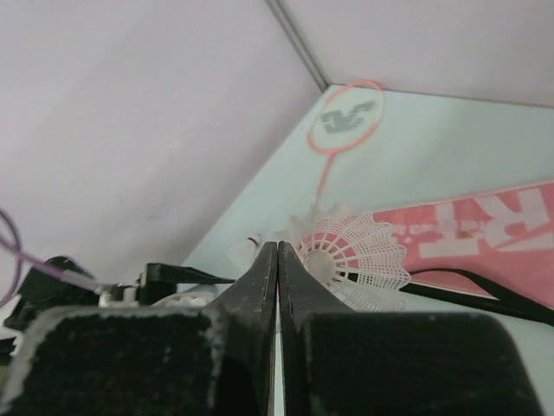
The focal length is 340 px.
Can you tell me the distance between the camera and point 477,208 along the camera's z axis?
521mm

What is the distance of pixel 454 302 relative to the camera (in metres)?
0.478

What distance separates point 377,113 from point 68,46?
2.173ft

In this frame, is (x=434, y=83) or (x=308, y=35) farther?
(x=308, y=35)

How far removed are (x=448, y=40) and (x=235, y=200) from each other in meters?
0.649

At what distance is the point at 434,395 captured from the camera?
29mm

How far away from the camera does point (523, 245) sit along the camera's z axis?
17.98 inches

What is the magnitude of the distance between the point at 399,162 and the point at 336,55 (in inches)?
14.55

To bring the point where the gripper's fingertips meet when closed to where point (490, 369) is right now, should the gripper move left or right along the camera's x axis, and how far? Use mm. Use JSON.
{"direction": "right", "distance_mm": 20}

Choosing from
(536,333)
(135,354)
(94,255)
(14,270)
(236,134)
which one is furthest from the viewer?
(236,134)

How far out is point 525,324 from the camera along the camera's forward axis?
0.420 metres

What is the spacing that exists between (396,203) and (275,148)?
477 mm

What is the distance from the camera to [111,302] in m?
0.348

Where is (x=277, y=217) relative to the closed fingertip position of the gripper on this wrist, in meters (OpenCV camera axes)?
(-0.007, 0.000, 0.645)

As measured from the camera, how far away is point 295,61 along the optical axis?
94.1 cm

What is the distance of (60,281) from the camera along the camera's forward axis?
380 mm

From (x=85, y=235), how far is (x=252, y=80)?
1.863 ft

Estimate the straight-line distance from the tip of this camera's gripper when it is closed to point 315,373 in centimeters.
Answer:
11.7

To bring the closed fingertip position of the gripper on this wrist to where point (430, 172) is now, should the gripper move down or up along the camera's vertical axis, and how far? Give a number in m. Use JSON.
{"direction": "up", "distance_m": 0.087}

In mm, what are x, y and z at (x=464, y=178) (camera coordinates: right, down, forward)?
(315, -53, 576)

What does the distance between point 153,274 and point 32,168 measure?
1.604 feet

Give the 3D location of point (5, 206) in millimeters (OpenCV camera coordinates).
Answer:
(-568, -7, 690)

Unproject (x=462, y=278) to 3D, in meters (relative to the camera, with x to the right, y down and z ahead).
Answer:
(0.259, 0.098, 0.479)

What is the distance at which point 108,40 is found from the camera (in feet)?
2.251

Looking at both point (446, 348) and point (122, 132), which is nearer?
point (446, 348)

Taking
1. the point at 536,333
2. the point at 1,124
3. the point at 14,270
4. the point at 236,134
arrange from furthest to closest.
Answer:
1. the point at 236,134
2. the point at 14,270
3. the point at 1,124
4. the point at 536,333
